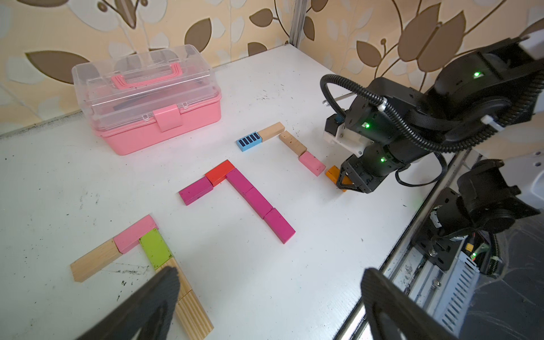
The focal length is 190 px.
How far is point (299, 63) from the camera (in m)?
0.721
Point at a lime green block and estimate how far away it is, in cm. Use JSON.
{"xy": [152, 241], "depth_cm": 31.6}
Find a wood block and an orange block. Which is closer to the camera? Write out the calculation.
Wood block: pixel (104, 254), depth ≈ 30.0 cm
Orange block: pixel (216, 175), depth ≈ 39.8 cm
Compare the depths: 30.0 < 39.8
Closer to the camera: wood block
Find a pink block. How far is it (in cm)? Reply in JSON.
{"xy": [274, 220], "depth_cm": 36.0}
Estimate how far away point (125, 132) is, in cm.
37.8
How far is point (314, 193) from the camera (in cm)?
41.6
